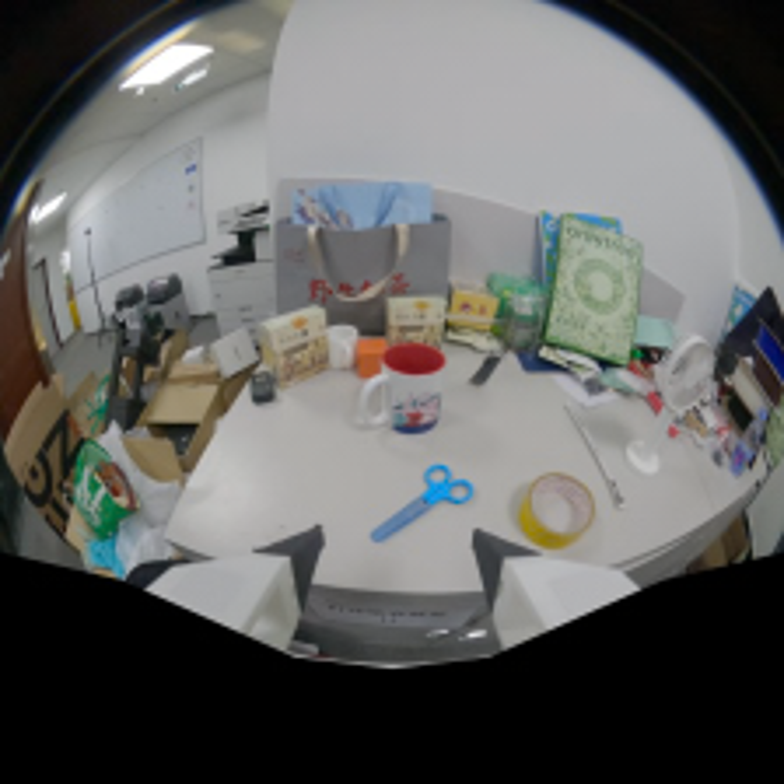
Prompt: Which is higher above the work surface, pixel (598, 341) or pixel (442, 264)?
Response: Pixel (442, 264).

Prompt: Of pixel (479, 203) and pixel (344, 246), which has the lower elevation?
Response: Pixel (344, 246).

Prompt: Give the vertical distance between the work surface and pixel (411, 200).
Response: 281 mm.

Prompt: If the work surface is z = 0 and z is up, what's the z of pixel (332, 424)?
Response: 0 mm.

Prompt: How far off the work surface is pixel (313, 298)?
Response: 102 mm.

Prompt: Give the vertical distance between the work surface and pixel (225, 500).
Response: 0 mm.

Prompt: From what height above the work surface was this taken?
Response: 285 mm.

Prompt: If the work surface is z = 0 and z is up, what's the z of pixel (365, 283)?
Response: 135 mm.

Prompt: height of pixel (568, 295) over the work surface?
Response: 131 mm.

